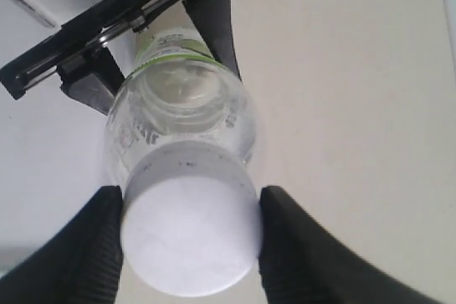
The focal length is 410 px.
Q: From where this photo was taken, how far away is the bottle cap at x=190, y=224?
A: It's roughly 9.9 cm from the lens.
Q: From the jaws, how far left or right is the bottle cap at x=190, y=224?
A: Probably 0.1 cm left.
